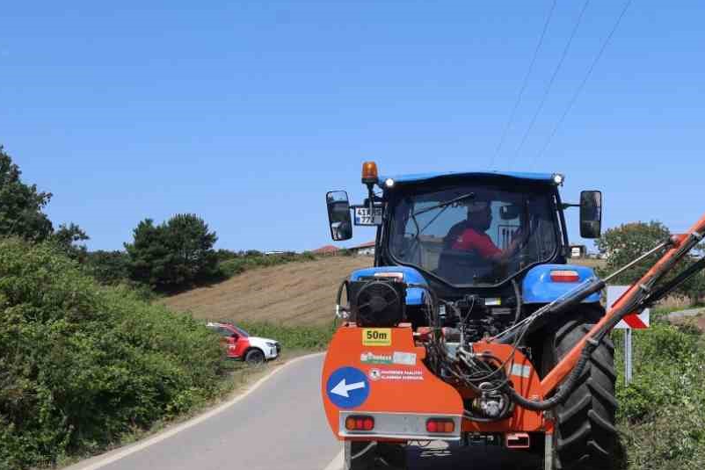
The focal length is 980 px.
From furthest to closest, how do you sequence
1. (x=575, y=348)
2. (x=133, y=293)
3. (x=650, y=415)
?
(x=133, y=293)
(x=650, y=415)
(x=575, y=348)

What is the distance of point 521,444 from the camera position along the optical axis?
7.37 m

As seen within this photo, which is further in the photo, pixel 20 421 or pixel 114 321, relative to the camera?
pixel 114 321

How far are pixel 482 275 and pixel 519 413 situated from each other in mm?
1709

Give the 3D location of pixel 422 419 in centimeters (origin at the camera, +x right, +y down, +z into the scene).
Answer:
(51, 134, 701)

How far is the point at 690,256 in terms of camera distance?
706 cm

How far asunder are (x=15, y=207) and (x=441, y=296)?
1168 inches

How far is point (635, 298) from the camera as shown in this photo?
22.9 feet

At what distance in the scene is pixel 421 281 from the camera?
8.51 meters

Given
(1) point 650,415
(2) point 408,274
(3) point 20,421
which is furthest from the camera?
(3) point 20,421

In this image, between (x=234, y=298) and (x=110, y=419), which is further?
(x=234, y=298)

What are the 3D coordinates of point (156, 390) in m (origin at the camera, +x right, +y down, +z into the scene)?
(-3.22, 2.60, 16.61)

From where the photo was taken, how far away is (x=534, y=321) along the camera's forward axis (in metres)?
7.49

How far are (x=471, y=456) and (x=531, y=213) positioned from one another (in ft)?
9.64

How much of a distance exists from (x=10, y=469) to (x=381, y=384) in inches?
235

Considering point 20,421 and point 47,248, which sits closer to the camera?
point 20,421

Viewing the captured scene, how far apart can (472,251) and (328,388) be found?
2.19 meters

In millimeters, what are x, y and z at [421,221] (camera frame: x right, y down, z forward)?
(635, -117, 8943)

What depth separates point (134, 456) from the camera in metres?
12.6

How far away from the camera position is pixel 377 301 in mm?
7372

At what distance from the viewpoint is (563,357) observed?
7494 mm

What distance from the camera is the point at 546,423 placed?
7.26 metres

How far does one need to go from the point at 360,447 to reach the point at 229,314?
54.1 meters
